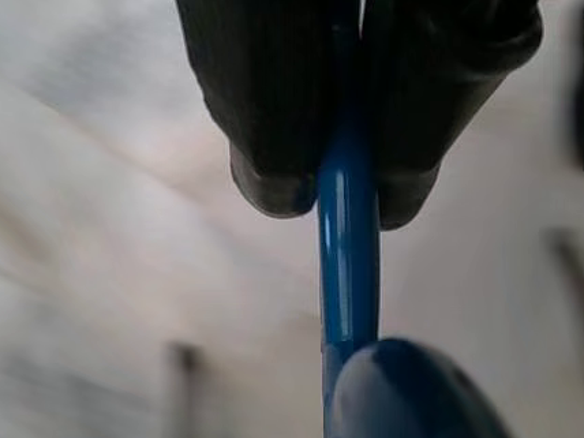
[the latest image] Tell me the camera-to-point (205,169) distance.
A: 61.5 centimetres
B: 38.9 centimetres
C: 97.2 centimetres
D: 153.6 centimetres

A: 61.5 centimetres

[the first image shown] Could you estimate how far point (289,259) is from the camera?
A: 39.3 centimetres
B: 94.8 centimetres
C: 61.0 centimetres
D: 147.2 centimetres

C: 61.0 centimetres

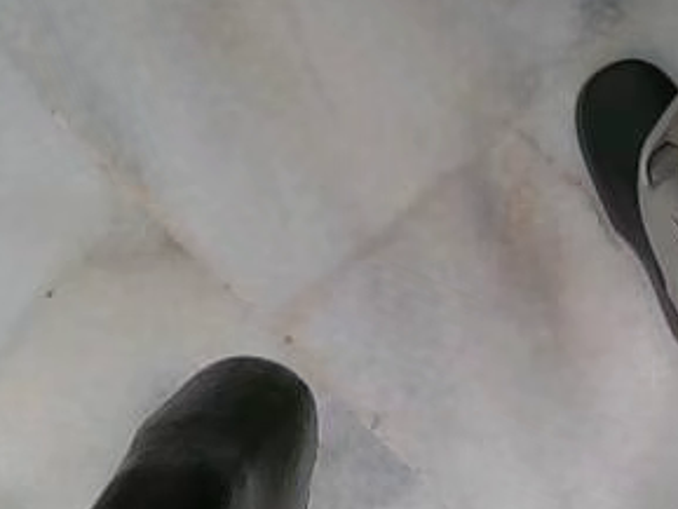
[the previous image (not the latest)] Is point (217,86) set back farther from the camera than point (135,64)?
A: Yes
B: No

B: No

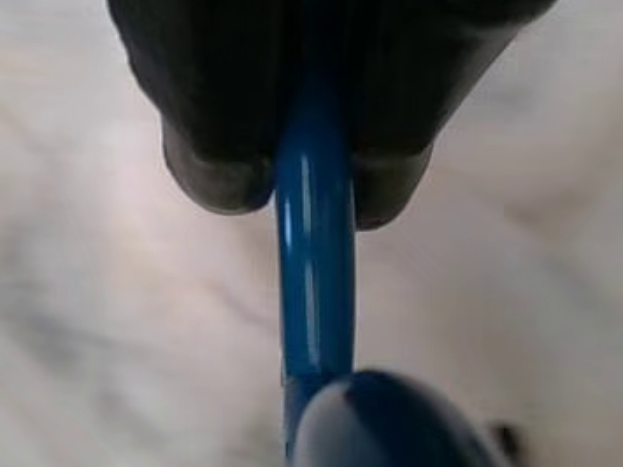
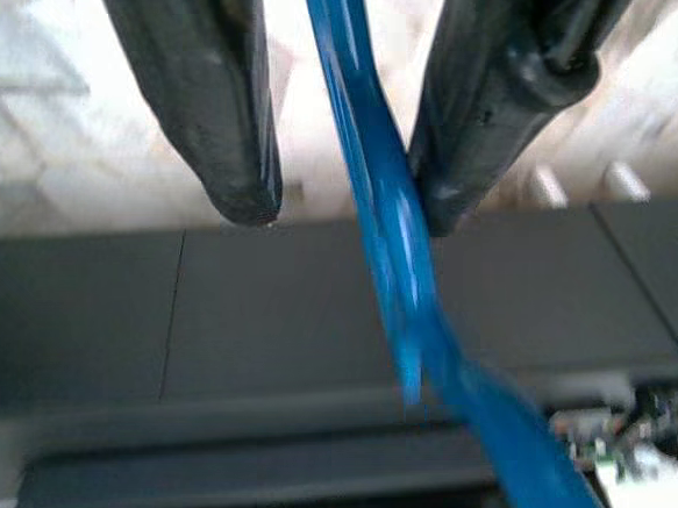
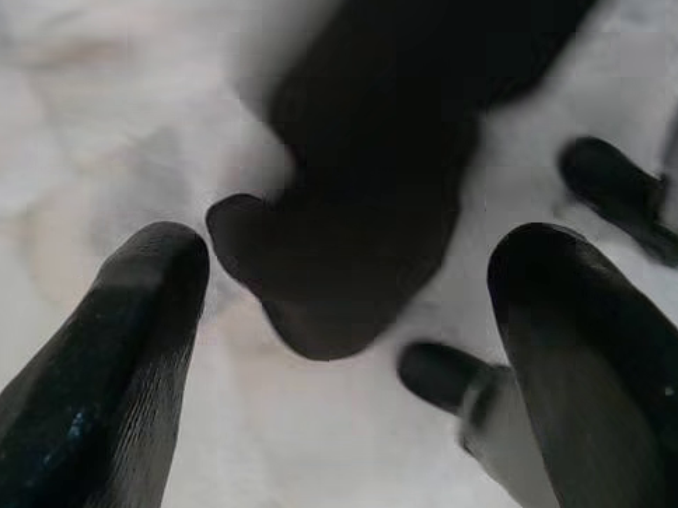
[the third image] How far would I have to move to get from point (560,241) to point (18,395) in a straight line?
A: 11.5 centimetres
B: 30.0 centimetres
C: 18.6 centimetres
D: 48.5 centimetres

D: 48.5 centimetres

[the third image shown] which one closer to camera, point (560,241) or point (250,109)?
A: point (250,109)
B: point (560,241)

A: point (250,109)

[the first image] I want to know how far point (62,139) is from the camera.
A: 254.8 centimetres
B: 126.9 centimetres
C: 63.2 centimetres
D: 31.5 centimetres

C: 63.2 centimetres

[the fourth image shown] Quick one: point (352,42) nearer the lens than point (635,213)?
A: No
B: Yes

B: Yes

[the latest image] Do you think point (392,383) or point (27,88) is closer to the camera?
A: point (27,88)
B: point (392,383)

B: point (392,383)

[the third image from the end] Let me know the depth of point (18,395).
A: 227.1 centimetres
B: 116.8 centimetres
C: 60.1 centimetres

C: 60.1 centimetres

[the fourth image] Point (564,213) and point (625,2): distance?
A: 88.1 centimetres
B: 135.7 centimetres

A: 88.1 centimetres

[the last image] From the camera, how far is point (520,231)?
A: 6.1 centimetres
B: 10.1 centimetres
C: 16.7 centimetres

B: 10.1 centimetres

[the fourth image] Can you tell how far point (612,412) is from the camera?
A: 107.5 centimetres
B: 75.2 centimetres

B: 75.2 centimetres

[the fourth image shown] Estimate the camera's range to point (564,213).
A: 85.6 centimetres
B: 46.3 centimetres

A: 85.6 centimetres

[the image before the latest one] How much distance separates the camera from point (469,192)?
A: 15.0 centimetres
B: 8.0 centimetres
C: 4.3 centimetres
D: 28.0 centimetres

B: 8.0 centimetres

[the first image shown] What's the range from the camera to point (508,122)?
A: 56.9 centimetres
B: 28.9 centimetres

A: 56.9 centimetres

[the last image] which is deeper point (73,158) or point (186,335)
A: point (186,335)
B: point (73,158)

B: point (73,158)

